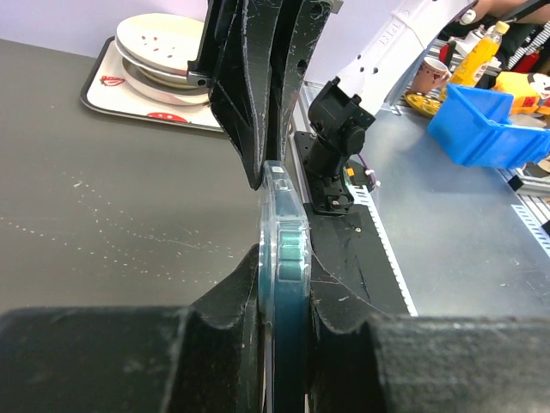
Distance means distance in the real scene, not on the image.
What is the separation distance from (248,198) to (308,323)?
0.43 meters

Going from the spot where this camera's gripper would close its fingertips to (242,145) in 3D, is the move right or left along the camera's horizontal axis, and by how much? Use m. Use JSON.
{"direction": "left", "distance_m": 0.027}

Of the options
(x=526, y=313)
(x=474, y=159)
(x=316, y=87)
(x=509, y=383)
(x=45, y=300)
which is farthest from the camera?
(x=316, y=87)

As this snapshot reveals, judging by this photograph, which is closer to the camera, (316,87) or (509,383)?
(509,383)

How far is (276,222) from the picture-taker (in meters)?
0.09

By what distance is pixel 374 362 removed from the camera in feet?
0.11

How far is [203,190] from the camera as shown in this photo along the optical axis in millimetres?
484

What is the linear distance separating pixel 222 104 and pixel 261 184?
0.07 m

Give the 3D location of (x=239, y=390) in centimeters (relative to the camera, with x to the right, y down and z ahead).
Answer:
(-0.8, 3.5, 6.3)

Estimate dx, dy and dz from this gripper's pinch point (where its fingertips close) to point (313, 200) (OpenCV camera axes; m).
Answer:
(0.051, -0.029, 0.372)

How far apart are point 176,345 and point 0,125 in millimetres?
580

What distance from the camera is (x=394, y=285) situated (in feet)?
1.52

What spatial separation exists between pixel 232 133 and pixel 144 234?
0.23m

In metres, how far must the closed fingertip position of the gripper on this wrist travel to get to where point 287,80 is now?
0.12

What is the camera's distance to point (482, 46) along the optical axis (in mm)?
865

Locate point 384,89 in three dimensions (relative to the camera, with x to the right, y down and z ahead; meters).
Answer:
(0.142, -0.158, 0.451)

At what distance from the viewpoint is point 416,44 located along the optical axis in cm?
42.4

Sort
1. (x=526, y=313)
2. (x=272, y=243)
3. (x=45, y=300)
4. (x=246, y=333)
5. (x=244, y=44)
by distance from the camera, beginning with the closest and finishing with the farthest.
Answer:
(x=246, y=333) < (x=272, y=243) < (x=244, y=44) < (x=45, y=300) < (x=526, y=313)

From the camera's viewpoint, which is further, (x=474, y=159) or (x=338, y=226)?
(x=474, y=159)

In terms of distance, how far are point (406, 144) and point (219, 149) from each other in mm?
422

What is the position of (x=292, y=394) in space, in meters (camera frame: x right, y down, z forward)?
(0.003, 0.046, 0.081)

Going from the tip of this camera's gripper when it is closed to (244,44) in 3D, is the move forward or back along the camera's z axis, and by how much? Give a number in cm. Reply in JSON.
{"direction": "forward", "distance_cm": 4.6}

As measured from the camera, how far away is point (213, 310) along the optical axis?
3.01 inches

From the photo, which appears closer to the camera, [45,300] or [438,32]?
[45,300]

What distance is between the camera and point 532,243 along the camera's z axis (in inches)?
24.36

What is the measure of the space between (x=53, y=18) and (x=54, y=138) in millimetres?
315

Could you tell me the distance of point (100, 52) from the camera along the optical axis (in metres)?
0.62
